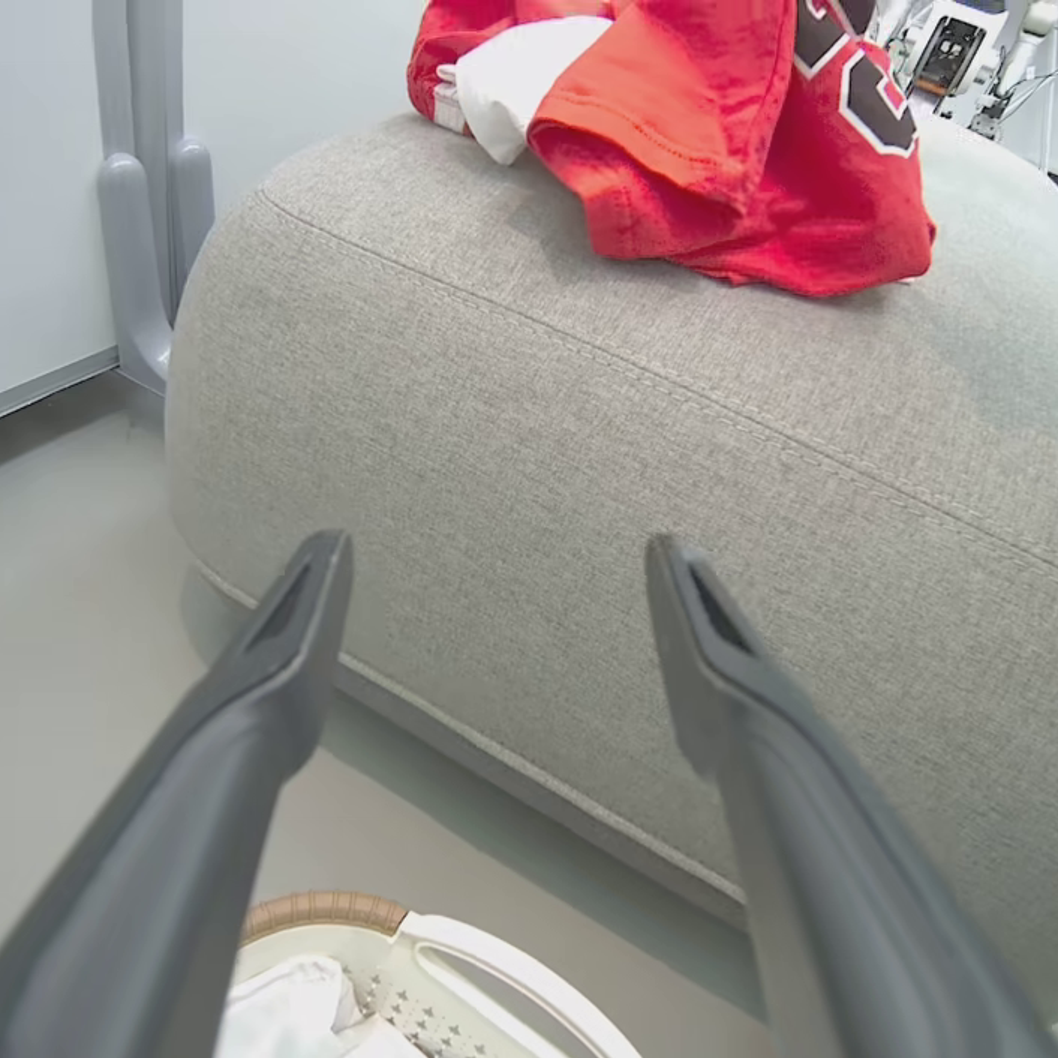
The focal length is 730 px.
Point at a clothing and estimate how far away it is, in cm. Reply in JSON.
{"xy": [717, 135], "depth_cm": 27.3}
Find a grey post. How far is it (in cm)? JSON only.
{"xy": [146, 197], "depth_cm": 57.4}
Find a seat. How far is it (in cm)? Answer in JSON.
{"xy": [792, 525], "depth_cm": 26.5}
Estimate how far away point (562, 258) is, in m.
0.30
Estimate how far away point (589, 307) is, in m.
0.29
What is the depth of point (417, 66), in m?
0.37
